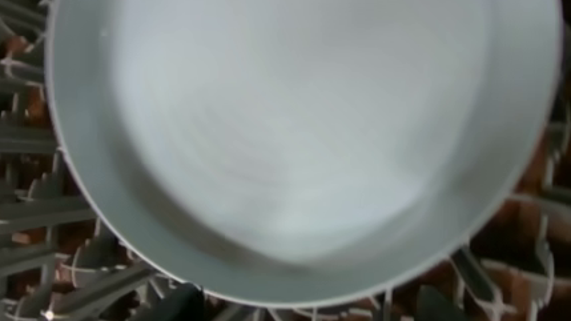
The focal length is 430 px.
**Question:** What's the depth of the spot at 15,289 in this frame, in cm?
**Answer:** roughly 29.8 cm

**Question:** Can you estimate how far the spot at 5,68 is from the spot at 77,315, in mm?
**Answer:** roughly 168 mm

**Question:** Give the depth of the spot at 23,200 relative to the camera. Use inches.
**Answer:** roughly 11.2 in

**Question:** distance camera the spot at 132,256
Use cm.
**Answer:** roughly 27.6 cm

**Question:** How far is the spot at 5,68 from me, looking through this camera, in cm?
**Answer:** roughly 29.3 cm

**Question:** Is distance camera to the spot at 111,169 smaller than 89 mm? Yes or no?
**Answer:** no

